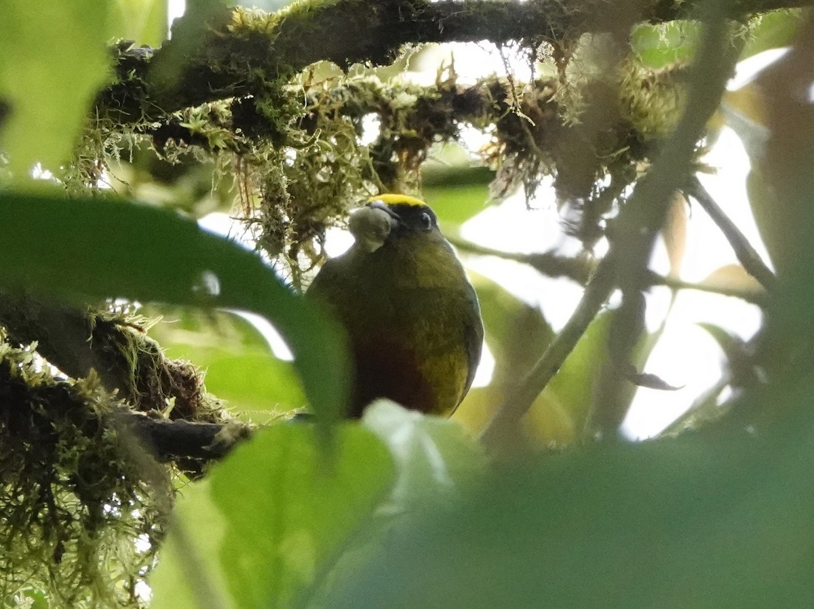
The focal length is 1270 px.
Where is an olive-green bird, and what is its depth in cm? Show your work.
Position in the image: (403, 308)
Edges: (376, 196), (430, 413)
Span in the image = √((430 - 376)² + (413 - 196)²) = 224 px
Actual span ≈ 6.8 cm
Distance from the camera = focal length · actual span / span in the image = 1270 · 6.8 / 224 = 38.6 cm
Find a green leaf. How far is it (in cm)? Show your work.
Position in the image: (231, 361)
Edges: (146, 310), (298, 408)
Span in the image = √((298 - 146)² + (408 - 310)²) = 181 px
Actual span ≈ 5.2 cm
Distance from the camera = focal length · actual span / span in the image = 1270 · 5.2 / 181 = 36.5 cm
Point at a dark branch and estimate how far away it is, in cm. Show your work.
Position in the image: (183, 437)
Edges: (117, 424), (247, 437)
Span in the image = √((247 - 117)² + (437 - 424)²) = 131 px
Actual span ≈ 3.2 cm
Distance from the camera = focal length · actual span / span in the image = 1270 · 3.2 / 131 = 31.0 cm
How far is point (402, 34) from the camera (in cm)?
32.0
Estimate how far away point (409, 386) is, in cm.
37.6
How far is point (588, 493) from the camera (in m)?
0.154
